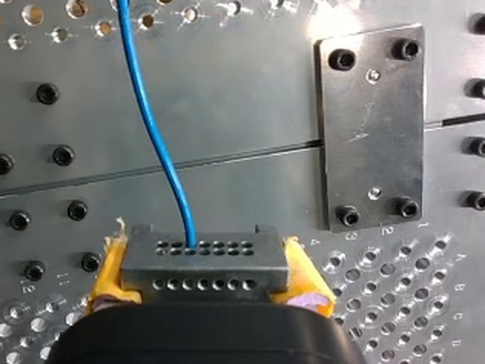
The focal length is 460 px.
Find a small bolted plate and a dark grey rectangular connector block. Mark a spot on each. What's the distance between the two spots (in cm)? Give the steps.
Small bolted plate: at (372, 95), depth: about 22.4 cm
Dark grey rectangular connector block: at (232, 269), depth: about 10.8 cm
Difference in the image plane: about 10.0 cm
Depth difference = 22.4 - 10.8 = 11.6 cm
Straight-line distance = sqrt(difference in the image plane^2 + depth difference^2) = sqrt(10.0^2 + 11.6^2) = 15.3 cm
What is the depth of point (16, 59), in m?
0.21
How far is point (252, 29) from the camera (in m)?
0.22
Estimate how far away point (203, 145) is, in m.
0.23
